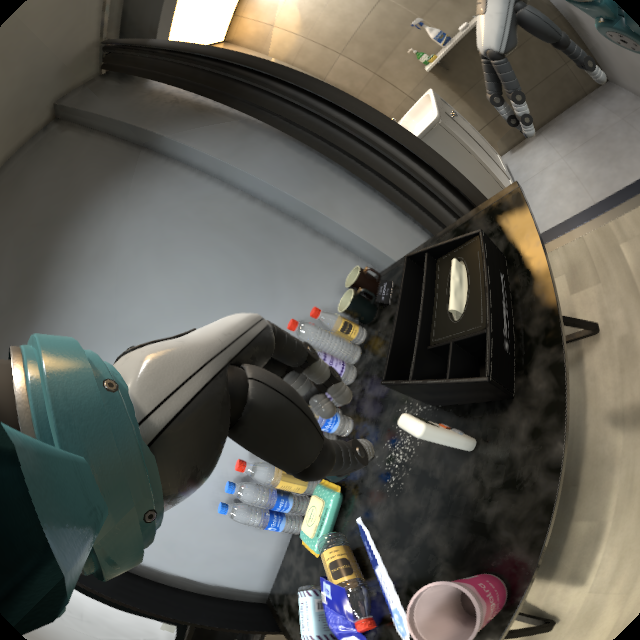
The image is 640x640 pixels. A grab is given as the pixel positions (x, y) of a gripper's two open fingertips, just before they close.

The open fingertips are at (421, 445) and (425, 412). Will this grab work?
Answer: Yes

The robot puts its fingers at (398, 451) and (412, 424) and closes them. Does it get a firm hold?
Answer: No

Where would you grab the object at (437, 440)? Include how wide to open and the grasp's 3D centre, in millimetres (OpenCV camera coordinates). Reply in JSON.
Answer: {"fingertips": [[417, 443], [431, 414]], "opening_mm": 43, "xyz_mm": [135, 140, 298]}

